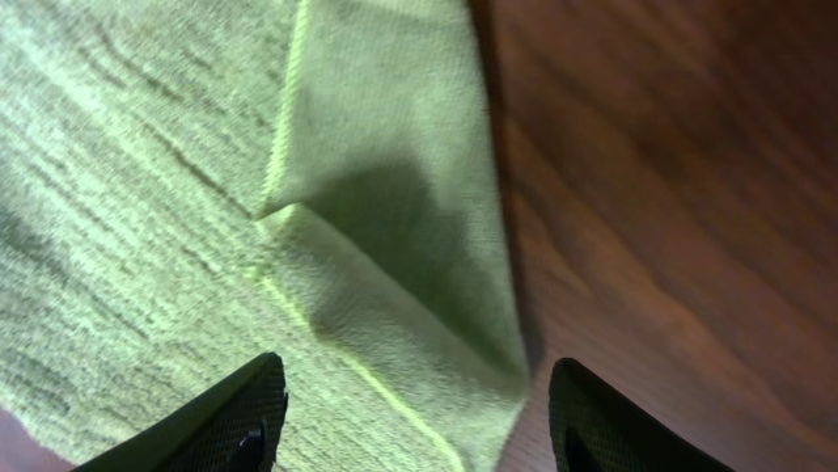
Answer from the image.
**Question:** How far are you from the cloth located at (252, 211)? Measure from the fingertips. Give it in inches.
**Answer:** ~3.8 inches.

